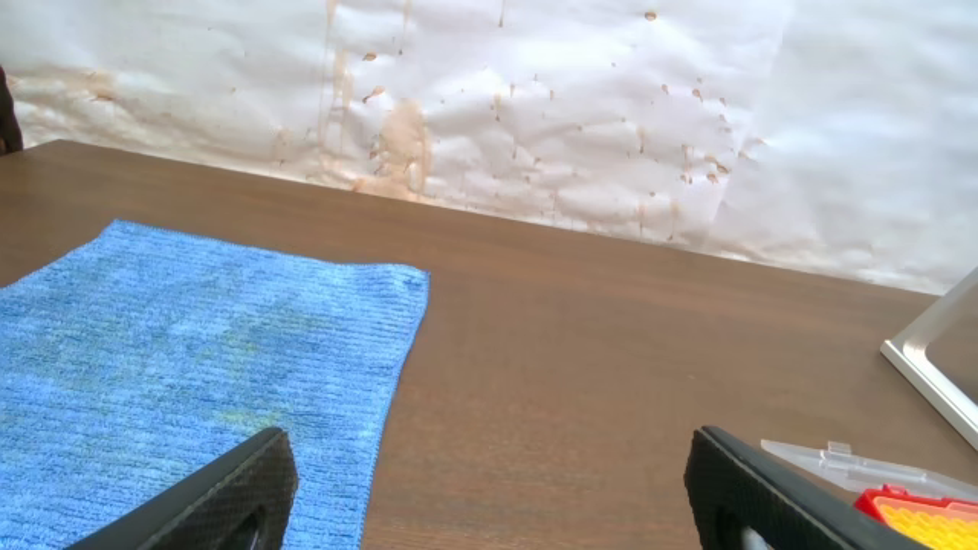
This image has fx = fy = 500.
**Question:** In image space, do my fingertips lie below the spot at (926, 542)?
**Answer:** No.

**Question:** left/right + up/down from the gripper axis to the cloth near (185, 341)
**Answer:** Left: 0.220 metres, down: 0.121 metres.

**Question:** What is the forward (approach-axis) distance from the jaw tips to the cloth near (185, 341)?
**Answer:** 0.205 metres.

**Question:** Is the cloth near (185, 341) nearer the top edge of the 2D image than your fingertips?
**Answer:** Yes.

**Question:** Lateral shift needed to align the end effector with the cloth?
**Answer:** Left: 0.220 metres.

